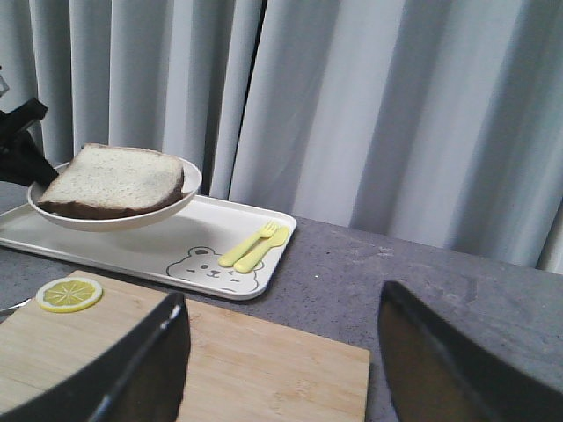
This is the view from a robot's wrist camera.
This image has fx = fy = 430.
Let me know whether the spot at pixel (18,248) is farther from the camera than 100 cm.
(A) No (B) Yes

A

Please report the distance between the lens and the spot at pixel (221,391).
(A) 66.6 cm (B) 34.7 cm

B

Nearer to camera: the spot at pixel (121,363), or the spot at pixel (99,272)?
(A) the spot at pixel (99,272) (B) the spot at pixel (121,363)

B

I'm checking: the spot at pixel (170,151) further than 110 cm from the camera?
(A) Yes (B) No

B

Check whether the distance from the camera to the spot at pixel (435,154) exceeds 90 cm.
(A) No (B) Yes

A

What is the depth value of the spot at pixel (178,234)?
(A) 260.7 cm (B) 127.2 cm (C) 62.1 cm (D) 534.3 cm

C

